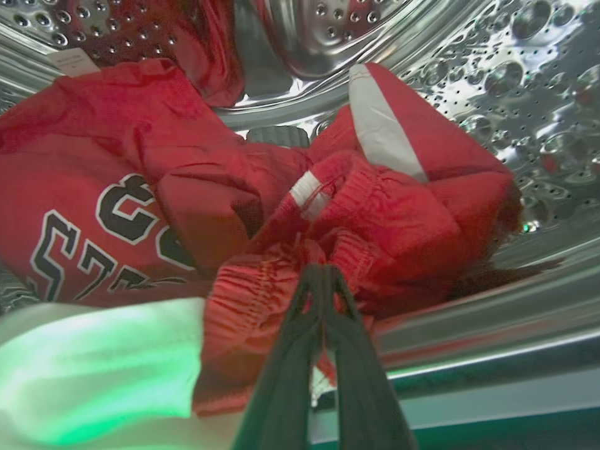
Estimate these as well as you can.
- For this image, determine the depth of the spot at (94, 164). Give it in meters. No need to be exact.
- 0.20 meters or so.
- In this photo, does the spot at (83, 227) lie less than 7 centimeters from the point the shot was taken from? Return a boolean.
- False
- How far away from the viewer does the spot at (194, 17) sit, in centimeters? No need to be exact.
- Around 23 centimeters.
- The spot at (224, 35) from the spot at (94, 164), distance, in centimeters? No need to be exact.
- Close to 14 centimeters.
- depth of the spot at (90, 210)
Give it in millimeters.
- The camera is 180 millimeters from the spot at (90, 210).
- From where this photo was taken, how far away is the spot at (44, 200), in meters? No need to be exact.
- About 0.18 meters.
